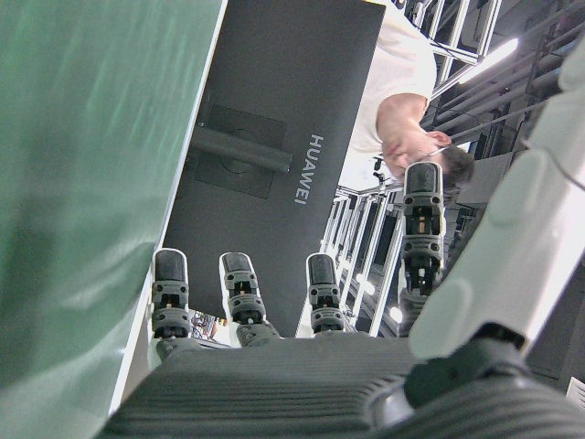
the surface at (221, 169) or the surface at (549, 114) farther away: the surface at (221, 169)
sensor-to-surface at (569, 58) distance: 76 mm
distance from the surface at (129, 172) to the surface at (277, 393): 99 mm
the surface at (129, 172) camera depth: 144 mm
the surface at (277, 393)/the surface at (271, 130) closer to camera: the surface at (277, 393)
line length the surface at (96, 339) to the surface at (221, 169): 521 mm
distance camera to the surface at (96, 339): 161 mm
